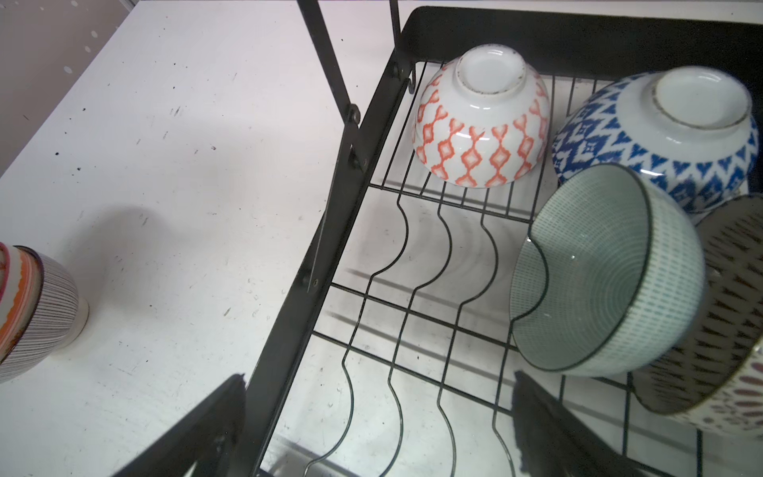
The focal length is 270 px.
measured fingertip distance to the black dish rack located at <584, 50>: 0.30m
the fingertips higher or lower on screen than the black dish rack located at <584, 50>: lower
